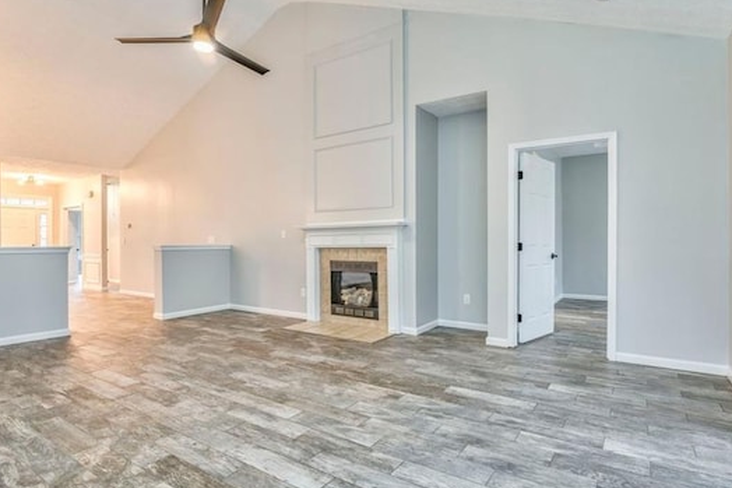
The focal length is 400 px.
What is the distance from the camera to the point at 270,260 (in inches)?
248

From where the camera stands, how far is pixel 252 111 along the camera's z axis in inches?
257

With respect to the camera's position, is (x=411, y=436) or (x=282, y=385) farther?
(x=282, y=385)

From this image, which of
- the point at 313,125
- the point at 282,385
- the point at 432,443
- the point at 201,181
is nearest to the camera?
the point at 432,443

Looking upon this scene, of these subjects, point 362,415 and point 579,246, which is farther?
point 579,246

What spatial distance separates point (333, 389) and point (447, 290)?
260 cm

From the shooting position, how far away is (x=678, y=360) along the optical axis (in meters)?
3.40

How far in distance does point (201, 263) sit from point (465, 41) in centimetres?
493

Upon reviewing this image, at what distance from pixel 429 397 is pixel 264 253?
4.20 metres

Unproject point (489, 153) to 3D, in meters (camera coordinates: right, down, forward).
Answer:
(1.33, -0.97, 4.31)

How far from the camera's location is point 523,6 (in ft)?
11.3

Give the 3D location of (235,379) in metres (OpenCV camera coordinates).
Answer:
(-1.06, 1.10, 3.26)

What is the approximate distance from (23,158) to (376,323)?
7525 mm

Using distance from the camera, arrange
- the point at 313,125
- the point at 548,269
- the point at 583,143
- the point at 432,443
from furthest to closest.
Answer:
1. the point at 313,125
2. the point at 548,269
3. the point at 583,143
4. the point at 432,443

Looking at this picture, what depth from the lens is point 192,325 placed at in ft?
17.9

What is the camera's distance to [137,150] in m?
8.40

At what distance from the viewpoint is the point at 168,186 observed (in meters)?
7.91

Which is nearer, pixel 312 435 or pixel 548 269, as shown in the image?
pixel 312 435

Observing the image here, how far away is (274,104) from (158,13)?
1834 millimetres

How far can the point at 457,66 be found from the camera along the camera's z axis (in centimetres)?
452

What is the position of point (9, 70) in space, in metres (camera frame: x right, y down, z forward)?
(-4.88, -2.37, 5.51)

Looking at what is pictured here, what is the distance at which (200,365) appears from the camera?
3636mm

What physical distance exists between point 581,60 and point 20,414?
5.28m
